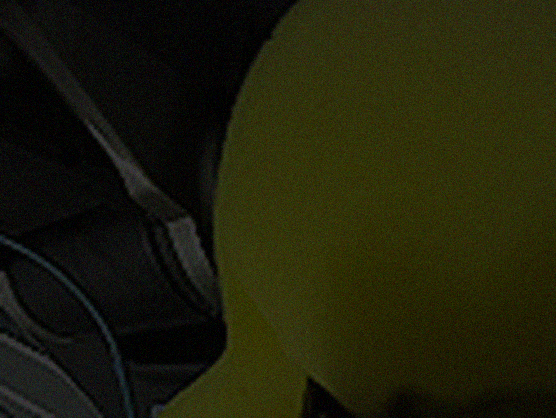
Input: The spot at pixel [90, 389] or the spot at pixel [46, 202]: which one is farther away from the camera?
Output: the spot at pixel [90, 389]
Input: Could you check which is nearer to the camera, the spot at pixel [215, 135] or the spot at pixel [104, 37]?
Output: the spot at pixel [104, 37]
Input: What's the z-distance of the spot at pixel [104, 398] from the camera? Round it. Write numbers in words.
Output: thirty-nine centimetres
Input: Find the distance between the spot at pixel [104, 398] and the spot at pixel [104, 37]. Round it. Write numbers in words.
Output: thirty-six centimetres
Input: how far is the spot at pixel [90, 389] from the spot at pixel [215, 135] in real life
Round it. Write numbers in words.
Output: thirty-three centimetres
